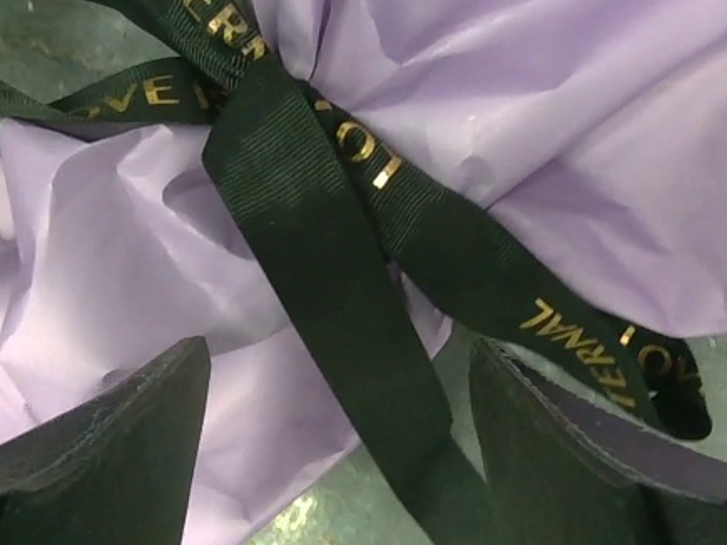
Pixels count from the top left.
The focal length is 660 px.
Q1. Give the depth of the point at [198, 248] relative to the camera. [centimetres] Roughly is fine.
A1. 14 centimetres.

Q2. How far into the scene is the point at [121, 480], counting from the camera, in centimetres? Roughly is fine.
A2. 9 centimetres.

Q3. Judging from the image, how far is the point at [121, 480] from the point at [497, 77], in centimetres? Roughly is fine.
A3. 11 centimetres.

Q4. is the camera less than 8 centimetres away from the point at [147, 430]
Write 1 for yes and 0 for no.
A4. 0

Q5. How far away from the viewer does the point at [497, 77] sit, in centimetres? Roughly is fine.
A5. 15 centimetres.

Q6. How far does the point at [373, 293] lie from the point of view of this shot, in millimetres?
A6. 147 millimetres.

